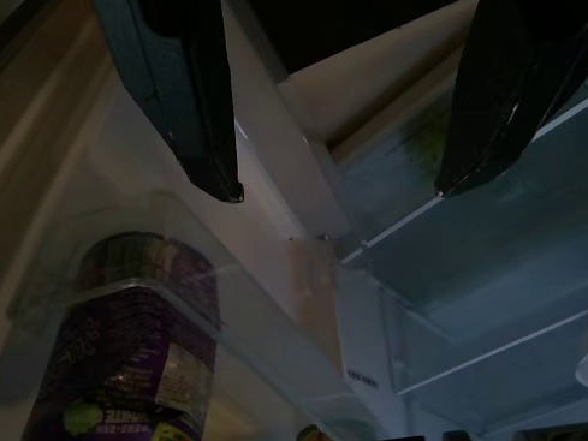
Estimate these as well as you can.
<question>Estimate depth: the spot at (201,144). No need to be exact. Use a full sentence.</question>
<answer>The image puts the spot at (201,144) at a depth of 9 centimetres.</answer>
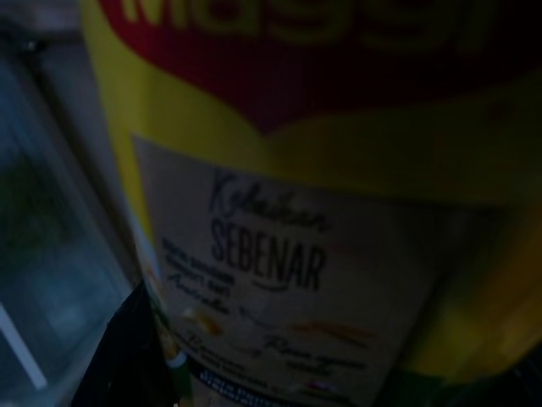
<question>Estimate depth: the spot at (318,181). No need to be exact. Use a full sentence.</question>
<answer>The image puts the spot at (318,181) at a depth of 5 centimetres.</answer>
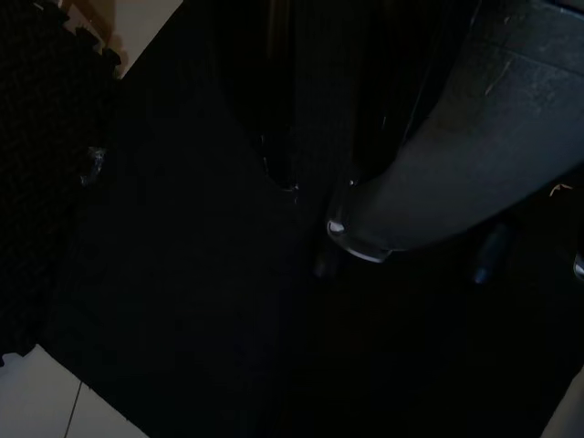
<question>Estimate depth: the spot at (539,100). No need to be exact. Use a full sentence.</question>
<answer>The image puts the spot at (539,100) at a depth of 9 centimetres.</answer>
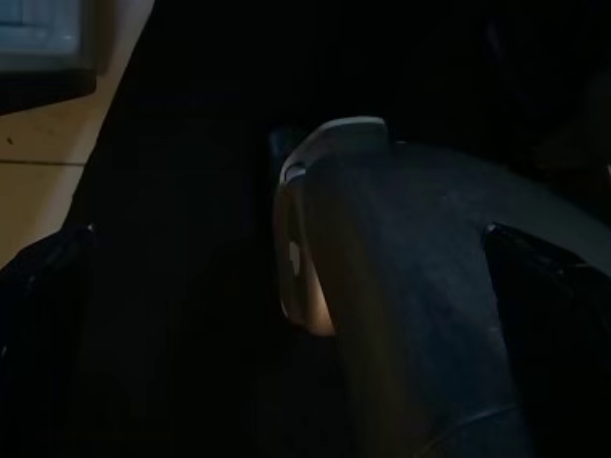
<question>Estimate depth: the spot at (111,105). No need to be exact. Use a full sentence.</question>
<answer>The image puts the spot at (111,105) at a depth of 57 centimetres.</answer>
